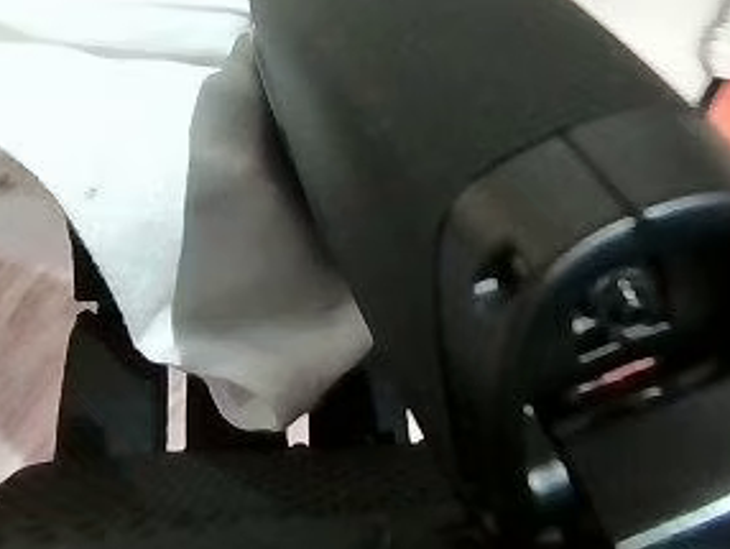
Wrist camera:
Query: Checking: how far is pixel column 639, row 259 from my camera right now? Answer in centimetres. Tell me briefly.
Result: Measured from the camera, pixel column 639, row 259 is 5 cm away.
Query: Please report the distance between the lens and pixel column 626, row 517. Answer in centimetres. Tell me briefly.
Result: Pixel column 626, row 517 is at a depth of 5 cm.
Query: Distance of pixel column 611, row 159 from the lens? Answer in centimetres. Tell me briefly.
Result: The camera is separated from pixel column 611, row 159 by 5 cm.
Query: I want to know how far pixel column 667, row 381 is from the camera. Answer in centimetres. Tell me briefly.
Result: Along the camera's viewing axis, pixel column 667, row 381 is 6 cm out.
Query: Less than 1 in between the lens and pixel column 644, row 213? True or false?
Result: false
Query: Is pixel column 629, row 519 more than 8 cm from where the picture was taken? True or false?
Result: false
